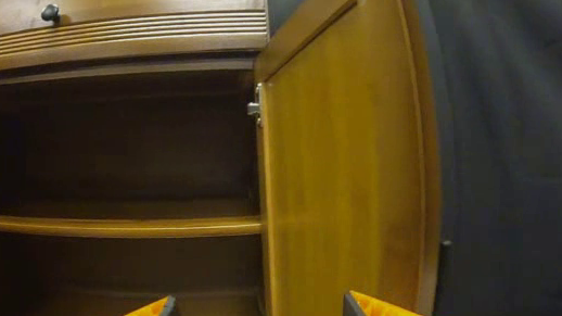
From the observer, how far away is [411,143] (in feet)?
0.498

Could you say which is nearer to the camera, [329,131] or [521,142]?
[329,131]

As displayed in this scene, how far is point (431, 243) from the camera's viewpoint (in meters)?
0.149

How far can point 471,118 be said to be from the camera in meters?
1.010

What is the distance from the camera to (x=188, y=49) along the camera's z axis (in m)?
0.404

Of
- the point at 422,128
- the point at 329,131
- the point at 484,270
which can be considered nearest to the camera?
the point at 422,128

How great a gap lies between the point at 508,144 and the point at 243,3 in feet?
2.825

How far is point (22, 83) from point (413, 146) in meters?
0.504

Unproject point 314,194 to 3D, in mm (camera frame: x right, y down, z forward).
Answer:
(28, 35, 286)

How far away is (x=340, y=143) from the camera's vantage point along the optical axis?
0.752ft

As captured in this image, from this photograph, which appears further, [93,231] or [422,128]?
[93,231]

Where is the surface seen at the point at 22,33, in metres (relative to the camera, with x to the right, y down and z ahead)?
(-0.362, -0.196, 0.361)

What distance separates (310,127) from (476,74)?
0.964 metres

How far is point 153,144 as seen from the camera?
0.796 m

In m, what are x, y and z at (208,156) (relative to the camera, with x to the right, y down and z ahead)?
(-0.173, -0.002, 0.825)

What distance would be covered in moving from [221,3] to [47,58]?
252 mm

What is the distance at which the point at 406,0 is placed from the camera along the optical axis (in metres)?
0.144

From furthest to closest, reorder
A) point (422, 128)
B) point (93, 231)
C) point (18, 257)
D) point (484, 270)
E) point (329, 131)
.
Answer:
point (484, 270)
point (18, 257)
point (93, 231)
point (329, 131)
point (422, 128)

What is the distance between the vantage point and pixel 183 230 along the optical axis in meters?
0.411

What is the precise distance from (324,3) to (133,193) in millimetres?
727

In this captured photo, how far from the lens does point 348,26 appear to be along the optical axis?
0.639 feet

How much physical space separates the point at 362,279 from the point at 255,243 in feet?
2.313

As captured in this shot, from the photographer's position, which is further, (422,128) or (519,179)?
(519,179)
